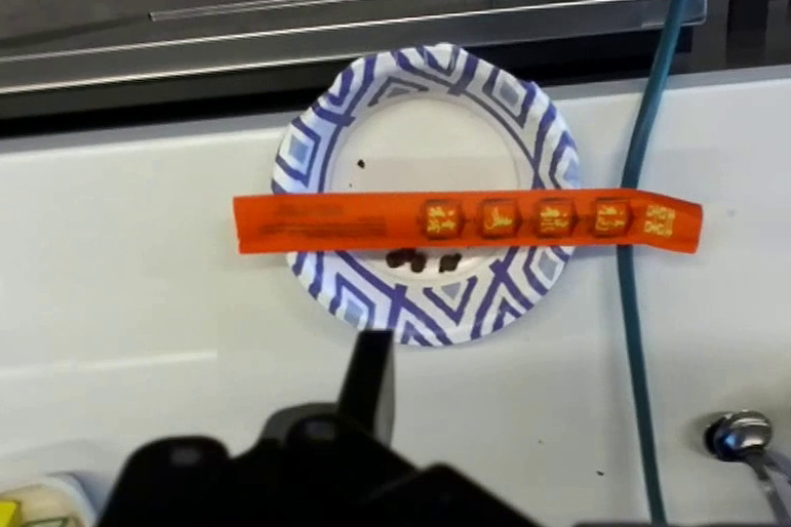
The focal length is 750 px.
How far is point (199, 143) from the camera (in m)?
0.386
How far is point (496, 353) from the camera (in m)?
0.440
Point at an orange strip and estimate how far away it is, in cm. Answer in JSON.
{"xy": [468, 220], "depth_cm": 36.3}
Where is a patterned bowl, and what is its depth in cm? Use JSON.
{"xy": [427, 306], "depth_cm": 40.1}
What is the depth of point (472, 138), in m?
0.387
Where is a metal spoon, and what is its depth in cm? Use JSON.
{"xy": [742, 435], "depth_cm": 44.7}
